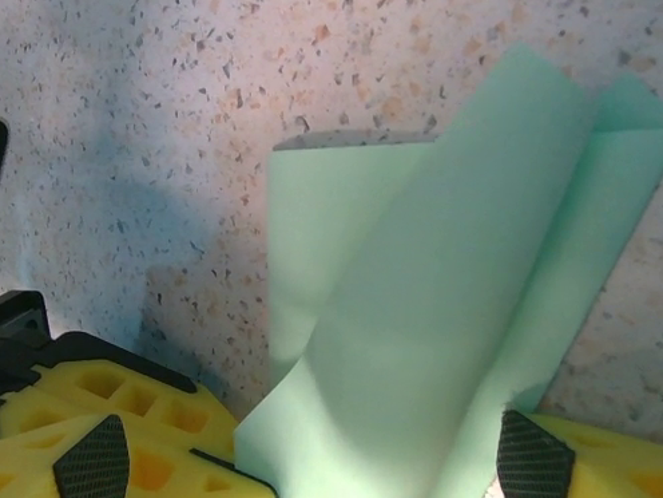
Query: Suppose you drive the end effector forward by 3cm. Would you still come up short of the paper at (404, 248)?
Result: no
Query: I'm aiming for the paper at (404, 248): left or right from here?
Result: right
